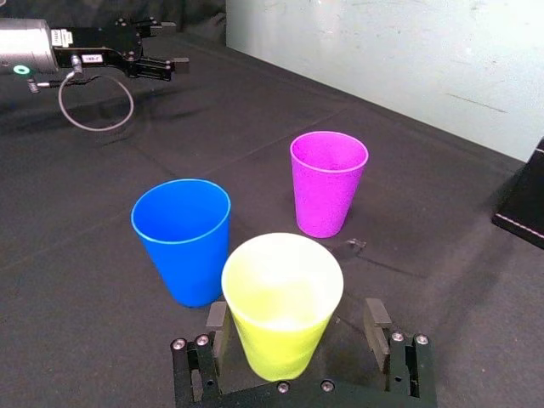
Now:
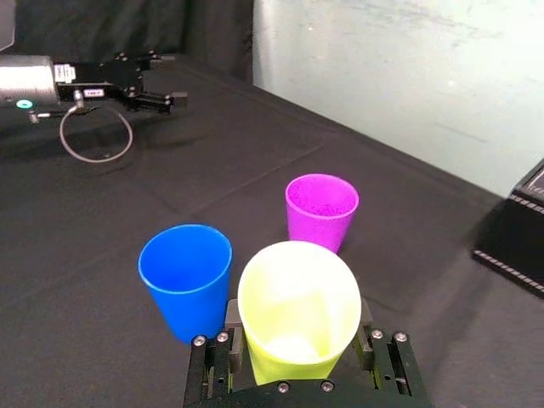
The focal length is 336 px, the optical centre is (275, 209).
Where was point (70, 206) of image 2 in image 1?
[72, 175]
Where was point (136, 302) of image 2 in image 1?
[136, 265]
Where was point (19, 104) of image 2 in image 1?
[16, 69]
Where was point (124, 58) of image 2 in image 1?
[123, 23]
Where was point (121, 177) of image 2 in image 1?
[123, 147]
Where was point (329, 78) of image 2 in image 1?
[339, 53]
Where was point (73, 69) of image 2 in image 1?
[70, 33]
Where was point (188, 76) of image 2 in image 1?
[193, 52]
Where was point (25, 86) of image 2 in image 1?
[21, 50]
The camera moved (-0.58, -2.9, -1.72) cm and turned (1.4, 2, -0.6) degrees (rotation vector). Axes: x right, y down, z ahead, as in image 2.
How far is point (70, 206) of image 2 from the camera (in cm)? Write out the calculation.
Match in image 1: (72, 175)
Lens distortion: small
Without the rotation = (72, 175) rotated by (-1.4, -2, 0.6) degrees = (56, 180)
Parallax in y = 180 - 206 = -26 px
Pixels from centre = 180 - 209 = -29 px
Depth = (focal length * move down - pixels from centre * move ahead) / parallax = (336 * (-2.9) - (-29) * (-1.72)) / (-26) = (-974.4 - 49.88) / (-26) = -1024.28 / (-26) = 39.4 cm
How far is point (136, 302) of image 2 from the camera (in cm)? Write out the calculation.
Match in image 1: (136, 265)
Lens distortion: small
Without the rotation = (136, 265) rotated by (-1.4, -2, 0.6) degrees = (121, 273)
Parallax in y = 273 - 302 = -29 px
Pixels from centre = 273 - 209 = 64 px
Depth = (focal length * move down - pixels from centre * move ahead) / parallax = (336 * (-2.9) - 64 * (-1.72)) / (-29) = (-974.4 - (-110.08)) / (-29) = -864.32 / (-29) = 29.8 cm
